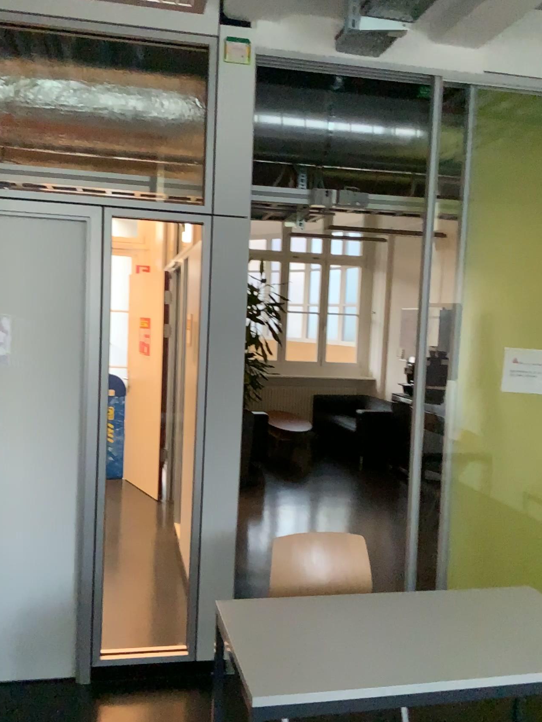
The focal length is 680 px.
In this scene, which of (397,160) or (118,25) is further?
(397,160)

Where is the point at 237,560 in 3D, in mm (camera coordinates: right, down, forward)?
(-201, 1179, 4012)

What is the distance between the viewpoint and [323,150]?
3595 mm

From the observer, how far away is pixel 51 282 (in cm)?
299

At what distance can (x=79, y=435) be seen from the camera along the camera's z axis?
3031mm

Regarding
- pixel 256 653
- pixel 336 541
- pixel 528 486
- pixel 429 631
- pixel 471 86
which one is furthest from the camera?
pixel 528 486

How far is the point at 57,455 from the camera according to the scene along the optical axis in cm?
304

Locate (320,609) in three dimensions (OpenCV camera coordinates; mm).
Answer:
(162, 813, 2233)

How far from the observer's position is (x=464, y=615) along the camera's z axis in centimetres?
228

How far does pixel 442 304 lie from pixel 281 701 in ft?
7.18

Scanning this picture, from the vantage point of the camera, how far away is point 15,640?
10.0ft

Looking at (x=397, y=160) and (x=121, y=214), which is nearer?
(x=121, y=214)

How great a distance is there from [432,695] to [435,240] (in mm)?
2178

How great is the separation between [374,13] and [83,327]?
5.85 ft

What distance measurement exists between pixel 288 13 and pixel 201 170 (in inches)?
30.9

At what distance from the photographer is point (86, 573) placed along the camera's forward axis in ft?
10.2

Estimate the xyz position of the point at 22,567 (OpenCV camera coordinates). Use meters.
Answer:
(-1.12, 0.93, 3.04)

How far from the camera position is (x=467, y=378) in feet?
11.4

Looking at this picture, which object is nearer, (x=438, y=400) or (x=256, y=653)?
(x=256, y=653)

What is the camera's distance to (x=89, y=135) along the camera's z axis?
333 cm

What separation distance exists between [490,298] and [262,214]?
1599 mm

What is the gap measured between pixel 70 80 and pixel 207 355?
1412 mm

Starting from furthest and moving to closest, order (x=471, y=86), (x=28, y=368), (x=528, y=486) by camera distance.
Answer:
(x=528, y=486)
(x=471, y=86)
(x=28, y=368)
